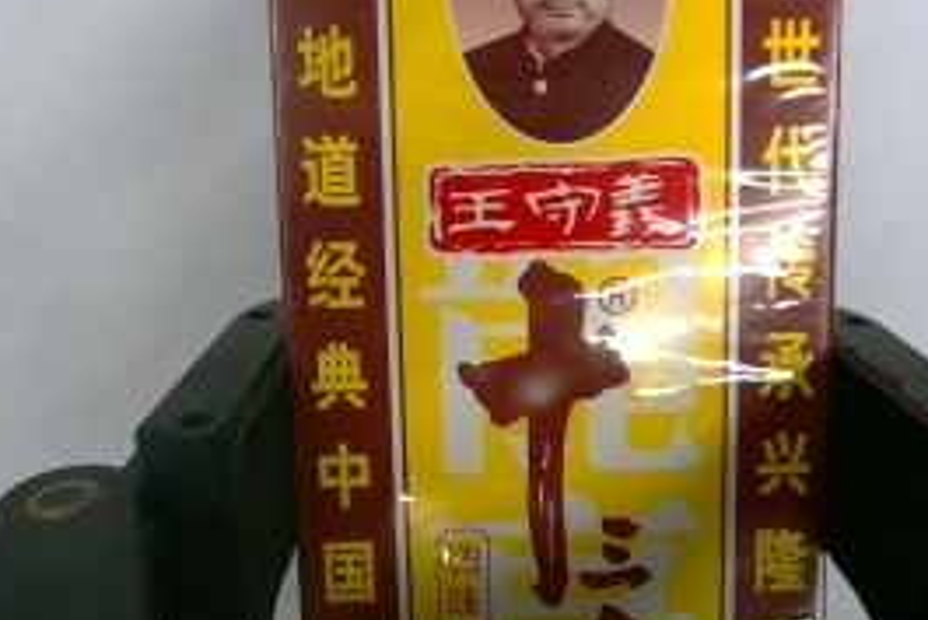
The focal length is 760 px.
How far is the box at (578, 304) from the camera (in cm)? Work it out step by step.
Physical size ≈ 5.2 cm
Endpoints: (288, 304), (831, 304)
Size in pixels = 831 - 288 = 543 px
Depth = focal length × physical size / size in pixels = 760 × 5.2 / 543 = 7.3 cm
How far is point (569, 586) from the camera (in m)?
0.08
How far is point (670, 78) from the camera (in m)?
0.07
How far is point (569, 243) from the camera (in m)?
0.07
